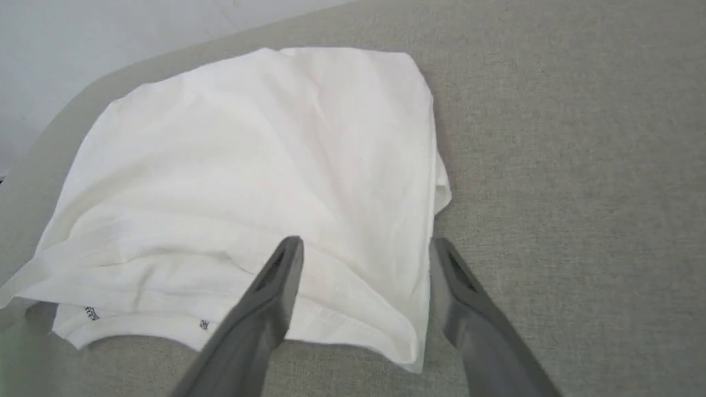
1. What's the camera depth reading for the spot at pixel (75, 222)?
It's 25.5 centimetres away.
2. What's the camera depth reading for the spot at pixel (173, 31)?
It's 67.3 centimetres away.
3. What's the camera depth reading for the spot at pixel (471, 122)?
It's 20.8 centimetres away.
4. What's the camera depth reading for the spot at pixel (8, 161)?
It's 124.6 centimetres away.
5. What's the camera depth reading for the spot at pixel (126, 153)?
It's 26.7 centimetres away.
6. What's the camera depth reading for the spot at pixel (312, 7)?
It's 57.0 centimetres away.
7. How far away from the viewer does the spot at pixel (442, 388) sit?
Around 14.4 centimetres.
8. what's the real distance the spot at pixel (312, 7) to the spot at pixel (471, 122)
About 47.7 centimetres.
